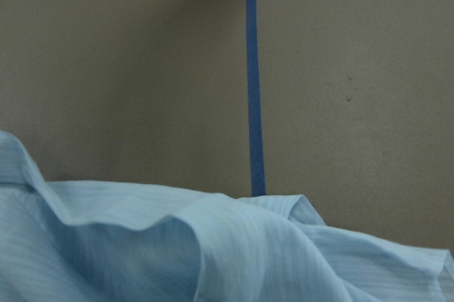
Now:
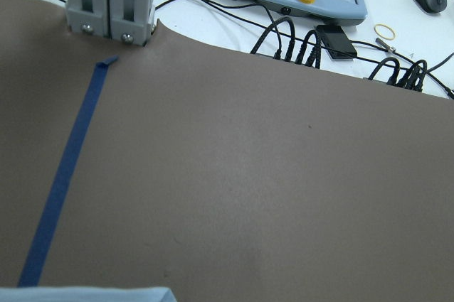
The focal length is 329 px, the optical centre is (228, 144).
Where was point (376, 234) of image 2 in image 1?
out of view
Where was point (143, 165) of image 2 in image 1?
[305, 38]
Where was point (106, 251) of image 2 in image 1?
[298, 95]
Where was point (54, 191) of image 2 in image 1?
[249, 67]
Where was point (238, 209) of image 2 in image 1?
[395, 51]
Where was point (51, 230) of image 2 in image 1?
[256, 90]
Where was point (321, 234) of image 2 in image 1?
out of view
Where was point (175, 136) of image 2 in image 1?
[323, 13]
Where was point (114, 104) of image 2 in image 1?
[268, 5]
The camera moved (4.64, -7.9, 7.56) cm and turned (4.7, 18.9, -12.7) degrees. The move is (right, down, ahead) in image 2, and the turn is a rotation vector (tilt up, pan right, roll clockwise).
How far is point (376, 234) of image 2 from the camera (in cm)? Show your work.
Match in image 1: out of view, so can't triangulate
Depth ≈ 25.6 cm
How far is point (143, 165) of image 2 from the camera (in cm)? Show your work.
Match in image 1: (305, 38)
Lens distortion: small
With the camera's turn undone = (305, 38) rotated by (-4.7, -18.9, 12.7) degrees = (213, 77)
Parallax in y = 77 - 165 = -88 px
Pixels from centre = 77 - 144 = -67 px
Depth = (focal length * move down - pixels from centre * move ahead) / parallax = (329 * (-7.9) - (-67) * 7.56) / (-88) = (-2599.1 - (-506.52)) / (-88) = -2092.58 / (-88) = 23.8 cm
